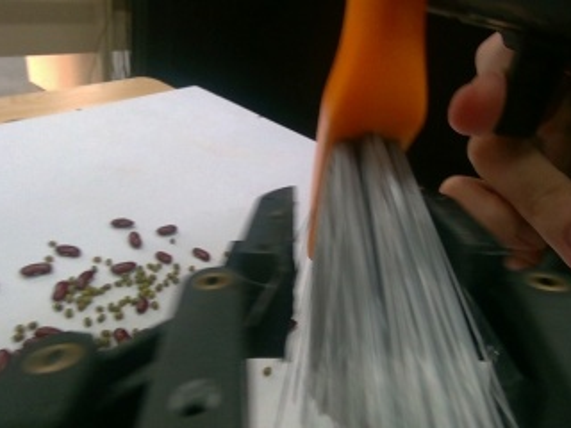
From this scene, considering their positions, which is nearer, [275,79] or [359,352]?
[359,352]

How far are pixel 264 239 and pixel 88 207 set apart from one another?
288 millimetres

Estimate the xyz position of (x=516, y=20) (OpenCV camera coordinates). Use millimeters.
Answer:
(63, -53, 100)

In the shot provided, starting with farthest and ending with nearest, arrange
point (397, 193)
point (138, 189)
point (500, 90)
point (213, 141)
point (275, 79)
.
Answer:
point (275, 79), point (213, 141), point (138, 189), point (500, 90), point (397, 193)

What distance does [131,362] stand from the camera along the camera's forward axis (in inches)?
2.73

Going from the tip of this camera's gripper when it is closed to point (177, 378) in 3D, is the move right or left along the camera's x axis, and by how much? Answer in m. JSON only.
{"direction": "left", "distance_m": 0.033}

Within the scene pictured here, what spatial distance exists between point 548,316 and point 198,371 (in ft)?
0.185

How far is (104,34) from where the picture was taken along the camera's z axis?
5.281 ft

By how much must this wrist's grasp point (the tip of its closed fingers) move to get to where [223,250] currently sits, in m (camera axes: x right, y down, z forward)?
(-0.068, 0.028, 0.210)

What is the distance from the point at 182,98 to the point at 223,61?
0.648 meters

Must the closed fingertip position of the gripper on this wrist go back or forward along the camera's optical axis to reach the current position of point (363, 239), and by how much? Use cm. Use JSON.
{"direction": "back", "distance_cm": 3.1}

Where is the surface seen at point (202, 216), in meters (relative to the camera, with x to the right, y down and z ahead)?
(-0.073, 0.002, 0.353)

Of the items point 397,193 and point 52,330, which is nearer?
point 397,193

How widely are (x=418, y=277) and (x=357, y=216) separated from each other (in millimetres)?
18

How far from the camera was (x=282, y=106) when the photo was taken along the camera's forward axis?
1.070 meters

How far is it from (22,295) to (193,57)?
1.117 m

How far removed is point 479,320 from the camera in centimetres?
7.1

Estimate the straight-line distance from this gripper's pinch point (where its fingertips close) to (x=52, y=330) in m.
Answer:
0.204

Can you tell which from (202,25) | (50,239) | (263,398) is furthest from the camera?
(202,25)

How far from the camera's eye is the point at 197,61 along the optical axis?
4.007ft

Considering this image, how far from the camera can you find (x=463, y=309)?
0.071 m

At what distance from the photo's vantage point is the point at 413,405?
0.199 ft

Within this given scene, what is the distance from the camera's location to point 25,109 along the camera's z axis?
47.2 centimetres

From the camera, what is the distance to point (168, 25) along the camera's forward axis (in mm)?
1248

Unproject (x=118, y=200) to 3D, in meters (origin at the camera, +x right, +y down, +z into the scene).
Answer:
(-0.144, -0.012, 0.347)

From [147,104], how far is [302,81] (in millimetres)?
565

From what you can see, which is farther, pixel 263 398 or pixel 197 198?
pixel 197 198
